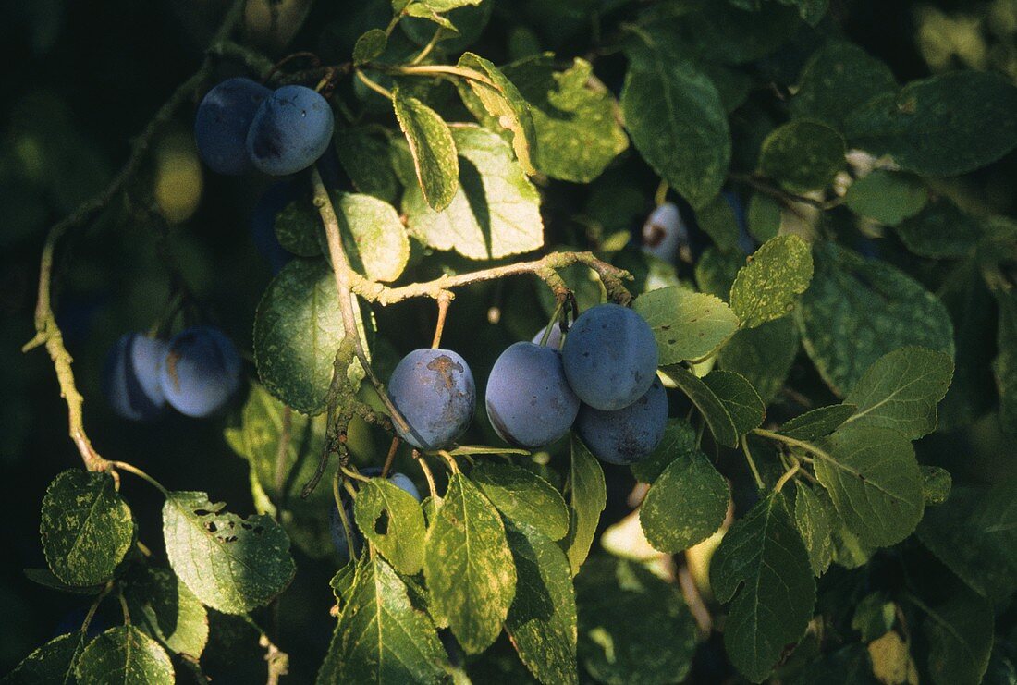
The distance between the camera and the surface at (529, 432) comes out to 39.8 centimeters.
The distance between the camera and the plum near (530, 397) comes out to 39.5 centimeters.
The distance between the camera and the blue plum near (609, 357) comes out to 37.8 centimeters.
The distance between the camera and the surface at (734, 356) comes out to 50.7 centimeters.
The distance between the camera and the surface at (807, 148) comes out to 52.8 centimeters.
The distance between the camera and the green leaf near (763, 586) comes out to 40.2 centimeters.
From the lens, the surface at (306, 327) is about 45.3 centimeters away.
